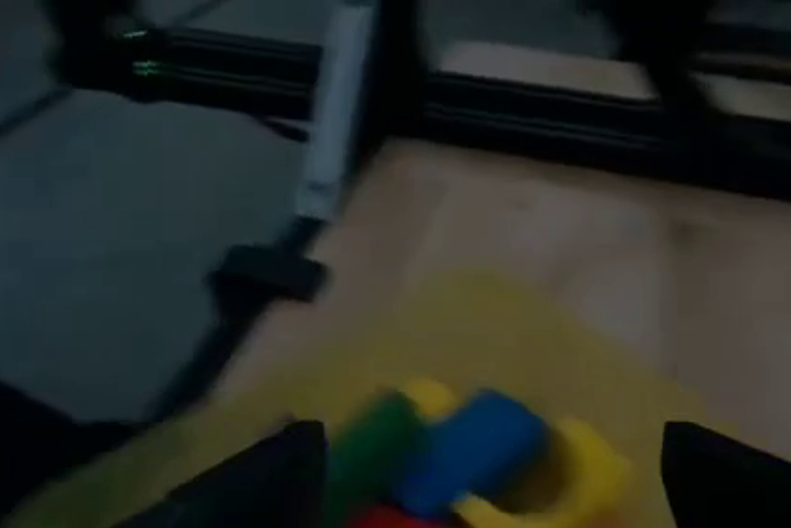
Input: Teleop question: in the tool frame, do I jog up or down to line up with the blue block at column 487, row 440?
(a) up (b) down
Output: (b)
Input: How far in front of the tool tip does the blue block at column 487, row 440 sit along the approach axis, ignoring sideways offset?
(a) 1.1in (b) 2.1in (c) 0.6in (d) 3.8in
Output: (d)
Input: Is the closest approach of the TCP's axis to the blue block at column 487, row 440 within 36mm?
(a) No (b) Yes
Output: (a)
